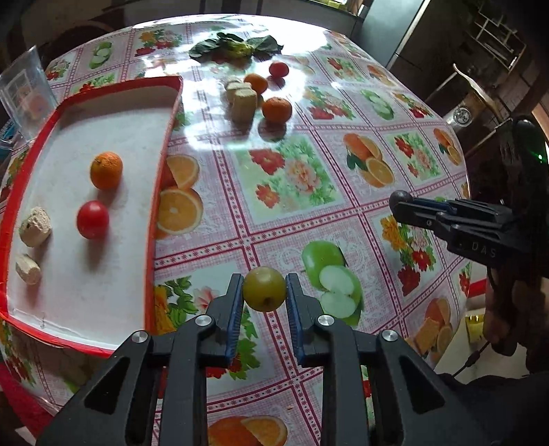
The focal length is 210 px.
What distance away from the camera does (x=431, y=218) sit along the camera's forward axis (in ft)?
0.46

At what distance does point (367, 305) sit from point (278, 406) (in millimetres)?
119

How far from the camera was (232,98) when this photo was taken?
0.737ft

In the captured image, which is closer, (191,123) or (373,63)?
(191,123)

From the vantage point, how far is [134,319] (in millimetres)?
124

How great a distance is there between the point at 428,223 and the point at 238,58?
38.3 cm

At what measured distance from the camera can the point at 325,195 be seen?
21.3 centimetres

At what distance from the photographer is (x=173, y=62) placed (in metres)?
0.26

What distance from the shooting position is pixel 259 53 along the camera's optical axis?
0.31 metres

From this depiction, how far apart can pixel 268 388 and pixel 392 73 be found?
1.71 m

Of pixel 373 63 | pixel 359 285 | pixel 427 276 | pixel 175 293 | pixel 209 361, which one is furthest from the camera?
pixel 373 63

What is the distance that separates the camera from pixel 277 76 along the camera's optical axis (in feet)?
0.94

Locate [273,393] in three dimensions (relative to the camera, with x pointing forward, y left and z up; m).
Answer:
(0.127, -0.001, -0.133)

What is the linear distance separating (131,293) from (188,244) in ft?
0.20

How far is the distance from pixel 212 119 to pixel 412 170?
0.30 m

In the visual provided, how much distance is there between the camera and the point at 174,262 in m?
0.15

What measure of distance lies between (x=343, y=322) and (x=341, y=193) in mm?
167

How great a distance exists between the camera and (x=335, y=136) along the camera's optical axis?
26.0 cm

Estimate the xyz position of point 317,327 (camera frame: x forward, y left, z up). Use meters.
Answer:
(0.074, -0.017, -0.040)

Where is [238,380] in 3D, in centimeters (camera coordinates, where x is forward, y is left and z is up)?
(12.6, 2.6, -11.8)

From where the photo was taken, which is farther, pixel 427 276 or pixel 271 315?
pixel 427 276

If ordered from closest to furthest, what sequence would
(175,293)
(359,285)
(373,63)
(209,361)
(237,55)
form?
(209,361)
(175,293)
(359,285)
(237,55)
(373,63)

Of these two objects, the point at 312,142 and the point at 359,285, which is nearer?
the point at 359,285
